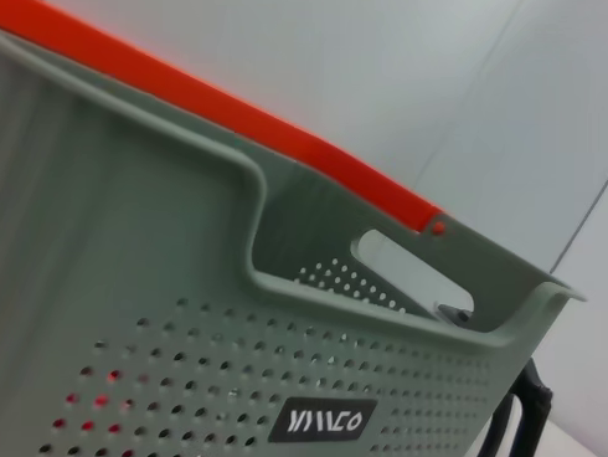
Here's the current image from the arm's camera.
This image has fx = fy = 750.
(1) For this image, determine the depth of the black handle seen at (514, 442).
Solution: The camera's distance to the black handle seen at (514, 442) comes out to 22.9 inches.
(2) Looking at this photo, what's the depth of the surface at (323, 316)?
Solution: The estimated depth of the surface at (323, 316) from the camera is 11.4 inches.
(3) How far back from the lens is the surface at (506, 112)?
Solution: By my estimate, the surface at (506, 112) is 29.8 inches from the camera.
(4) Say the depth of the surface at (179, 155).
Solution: In camera coordinates, the surface at (179, 155) has a depth of 8.7 inches.
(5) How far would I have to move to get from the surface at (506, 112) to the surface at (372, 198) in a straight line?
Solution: The distance of the surface at (506, 112) from the surface at (372, 198) is about 10.4 inches.
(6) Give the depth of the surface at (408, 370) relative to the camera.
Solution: The camera depth at the surface at (408, 370) is 13.6 inches.
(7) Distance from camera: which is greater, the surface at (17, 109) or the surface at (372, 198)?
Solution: Comparing how far the surface at (17, 109) and the surface at (372, 198) are from the camera, the farther is the surface at (372, 198).
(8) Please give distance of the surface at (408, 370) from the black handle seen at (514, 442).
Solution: Straight-line distance, the surface at (408, 370) to the black handle seen at (514, 442): 11.0 inches.
